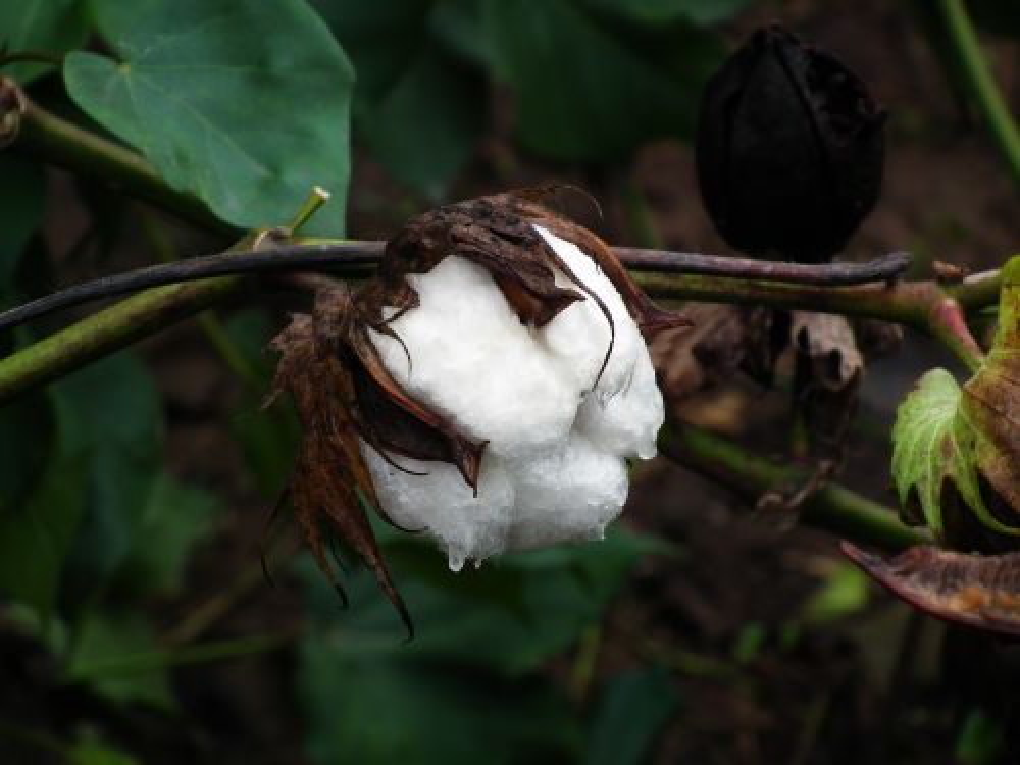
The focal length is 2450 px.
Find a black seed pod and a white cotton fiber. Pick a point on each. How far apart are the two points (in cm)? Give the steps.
Black seed pod: at (788, 149), depth ≈ 44.0 cm
White cotton fiber: at (519, 411), depth ≈ 34.5 cm
Gap across the image ≈ 6.7 cm
Depth gap = 44.0 - 34.5 = 9.5 cm
Straight-line distance = sqrt(gap across the image^2 + depth gap^2) = sqrt(6.7^2 + 9.5^2) = 11.6 cm
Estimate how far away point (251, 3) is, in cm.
43.1
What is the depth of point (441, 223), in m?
0.354
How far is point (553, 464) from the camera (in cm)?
35.4
